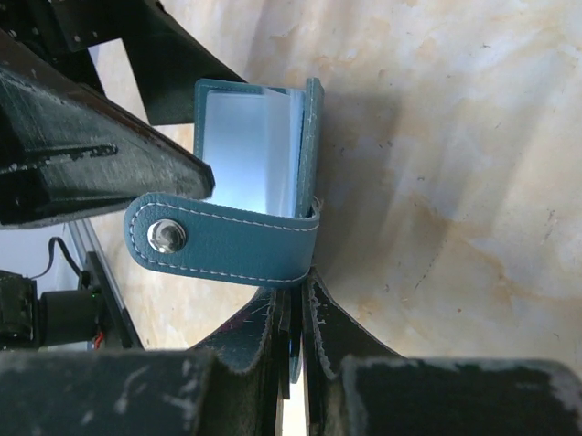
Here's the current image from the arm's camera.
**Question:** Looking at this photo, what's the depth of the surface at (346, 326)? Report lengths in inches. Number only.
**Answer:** 3.4

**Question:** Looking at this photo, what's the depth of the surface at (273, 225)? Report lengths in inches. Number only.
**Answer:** 4.4

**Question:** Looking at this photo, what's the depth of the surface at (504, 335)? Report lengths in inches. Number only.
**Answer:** 5.0

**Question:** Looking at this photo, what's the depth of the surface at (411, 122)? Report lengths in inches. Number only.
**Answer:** 6.2

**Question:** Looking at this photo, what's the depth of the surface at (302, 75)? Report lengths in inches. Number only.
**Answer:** 8.4

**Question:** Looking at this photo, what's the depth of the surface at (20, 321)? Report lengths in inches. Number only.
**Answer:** 16.0

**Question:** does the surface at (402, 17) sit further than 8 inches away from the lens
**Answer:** no

